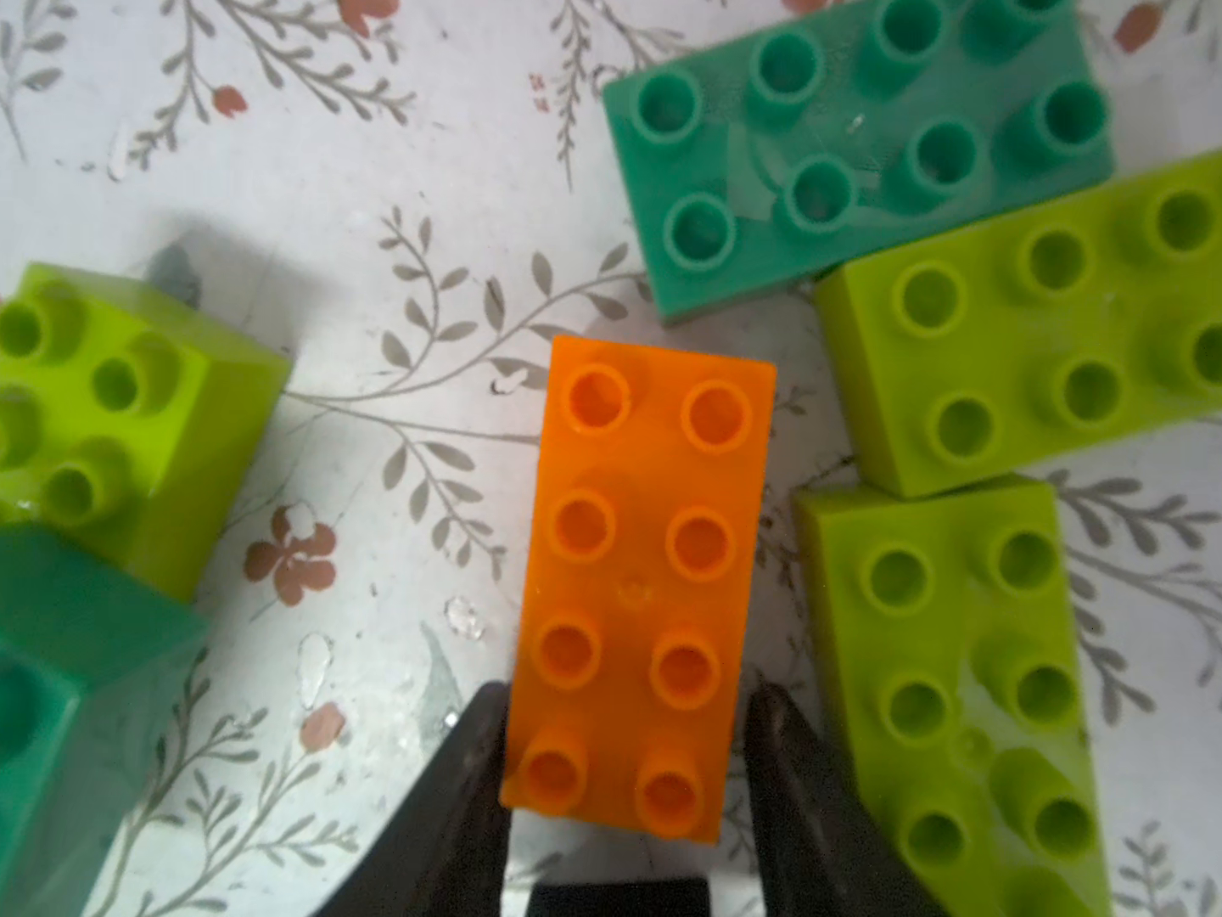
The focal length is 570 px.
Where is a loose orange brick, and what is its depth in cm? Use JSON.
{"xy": [643, 577], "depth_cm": 8.5}
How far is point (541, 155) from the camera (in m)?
0.100
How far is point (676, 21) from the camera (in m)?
0.098
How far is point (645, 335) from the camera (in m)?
0.099
